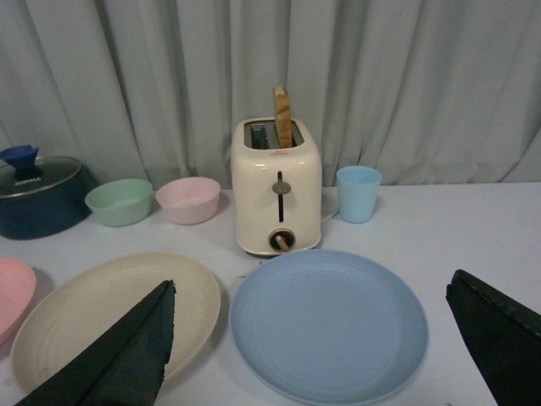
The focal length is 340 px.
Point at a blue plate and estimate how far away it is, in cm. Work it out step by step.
Pixel: (330, 327)
Opposite edges: (230, 327), (427, 327)
Size in the image = 427 - 230 = 197 px
Actual size ≈ 21.8 cm
Depth = focal length * actual size / size in the image = 340 * 21.8 / 197 = 37.6 cm
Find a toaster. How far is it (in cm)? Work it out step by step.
Pixel: (276, 181)
Opposite edges: (232, 188), (321, 183)
Size in the image = sqrt((321 - 232)^2 + (188 - 183)^2) = 89 px
Actual size ≈ 12.6 cm
Depth = focal length * actual size / size in the image = 340 * 12.6 / 89 = 48.1 cm
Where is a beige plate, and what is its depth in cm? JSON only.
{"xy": [85, 306], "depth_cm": 42.7}
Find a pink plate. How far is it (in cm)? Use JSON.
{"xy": [18, 277], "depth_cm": 47.4}
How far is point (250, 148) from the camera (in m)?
0.480
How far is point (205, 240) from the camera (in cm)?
56.6
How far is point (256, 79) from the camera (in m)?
0.573
